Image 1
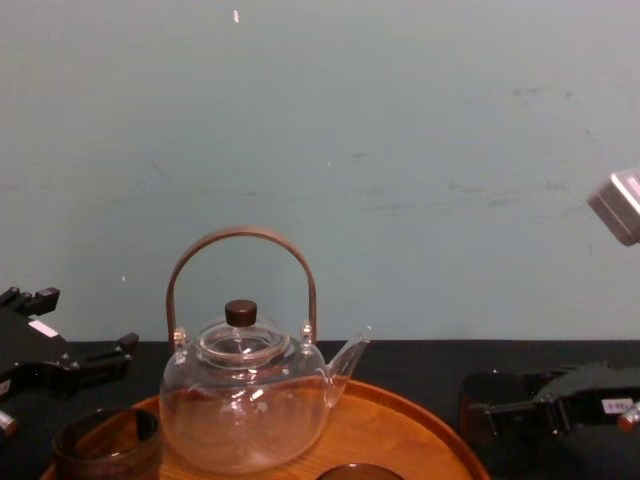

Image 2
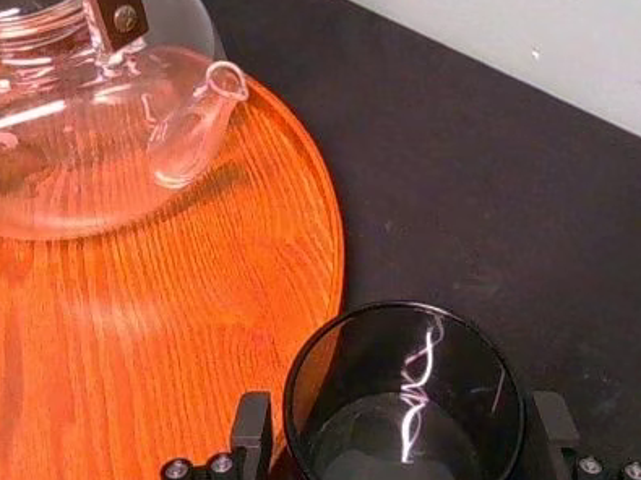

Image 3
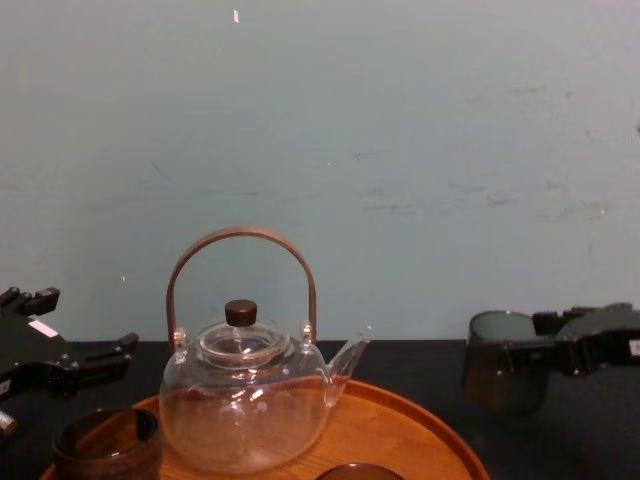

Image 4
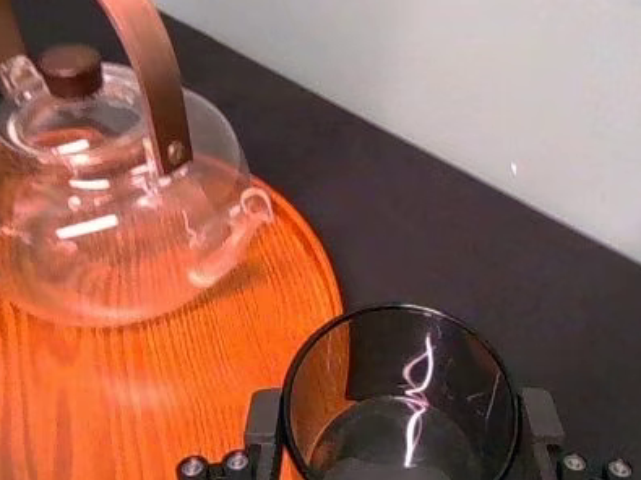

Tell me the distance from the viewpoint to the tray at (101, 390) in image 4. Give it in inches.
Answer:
12.3 inches from the camera.
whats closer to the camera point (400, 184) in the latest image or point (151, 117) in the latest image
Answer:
point (151, 117) in the latest image
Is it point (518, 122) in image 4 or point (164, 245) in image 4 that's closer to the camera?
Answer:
Point (164, 245) in image 4 sits closer.
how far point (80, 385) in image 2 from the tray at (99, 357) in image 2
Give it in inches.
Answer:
They're about 0.5 inches apart.
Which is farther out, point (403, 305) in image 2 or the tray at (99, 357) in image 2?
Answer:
The tray at (99, 357) in image 2, it's more distant.
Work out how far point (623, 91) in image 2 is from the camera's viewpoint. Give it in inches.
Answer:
Its depth is about 12.4 inches.
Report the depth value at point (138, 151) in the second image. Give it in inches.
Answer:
Maybe 10.0 inches.
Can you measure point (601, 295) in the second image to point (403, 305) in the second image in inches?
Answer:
Roughly 4.5 inches.
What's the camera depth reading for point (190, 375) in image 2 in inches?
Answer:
Estimated at 9.6 inches.
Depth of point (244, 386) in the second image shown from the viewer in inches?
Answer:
Maybe 9.4 inches.
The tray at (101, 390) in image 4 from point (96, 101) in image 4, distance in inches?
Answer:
About 5.3 inches, straight-line.
